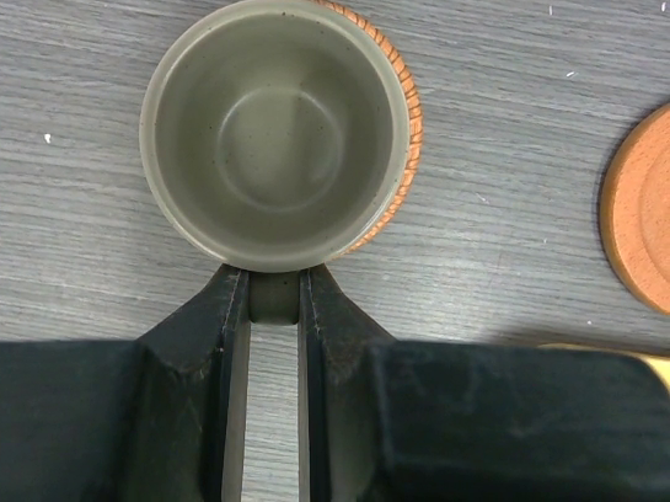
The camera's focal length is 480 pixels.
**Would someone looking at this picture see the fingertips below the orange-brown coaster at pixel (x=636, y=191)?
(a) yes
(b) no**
a

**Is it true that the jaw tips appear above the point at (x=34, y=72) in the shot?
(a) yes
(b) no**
b

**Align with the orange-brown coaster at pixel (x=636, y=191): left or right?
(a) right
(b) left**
a

